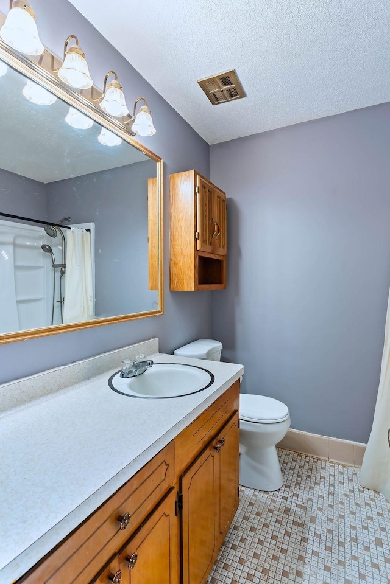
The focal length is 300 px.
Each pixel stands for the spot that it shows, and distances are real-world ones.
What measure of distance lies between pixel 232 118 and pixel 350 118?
779 mm

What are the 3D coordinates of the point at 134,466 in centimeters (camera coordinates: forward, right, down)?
(70, -14, 41)

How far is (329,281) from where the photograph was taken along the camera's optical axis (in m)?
2.04

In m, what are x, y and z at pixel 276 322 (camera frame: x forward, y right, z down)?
(2.21, 0.61, 0.23)

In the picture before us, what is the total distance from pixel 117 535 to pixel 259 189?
2.18 metres

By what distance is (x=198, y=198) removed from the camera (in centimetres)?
182

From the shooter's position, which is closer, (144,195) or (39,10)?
(39,10)

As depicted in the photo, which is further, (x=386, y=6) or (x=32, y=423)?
(x=386, y=6)

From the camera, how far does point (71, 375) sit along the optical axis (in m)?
1.18

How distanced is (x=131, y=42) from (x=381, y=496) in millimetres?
2787

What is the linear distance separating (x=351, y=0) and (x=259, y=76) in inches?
20.2

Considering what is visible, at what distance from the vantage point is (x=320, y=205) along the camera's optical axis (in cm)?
206

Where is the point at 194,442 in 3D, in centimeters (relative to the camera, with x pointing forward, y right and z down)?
(101, 0, 52)

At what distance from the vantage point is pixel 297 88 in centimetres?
174

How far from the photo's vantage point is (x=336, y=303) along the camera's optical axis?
6.66 feet

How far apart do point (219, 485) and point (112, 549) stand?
0.69m

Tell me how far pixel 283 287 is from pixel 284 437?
112 cm

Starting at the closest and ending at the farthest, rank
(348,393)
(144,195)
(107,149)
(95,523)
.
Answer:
(95,523)
(107,149)
(144,195)
(348,393)

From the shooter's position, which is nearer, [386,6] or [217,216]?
[386,6]

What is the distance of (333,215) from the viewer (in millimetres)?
2021

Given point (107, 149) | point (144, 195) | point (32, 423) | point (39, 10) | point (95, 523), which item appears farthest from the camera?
point (144, 195)

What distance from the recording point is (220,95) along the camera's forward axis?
1791mm

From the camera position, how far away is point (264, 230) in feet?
7.38
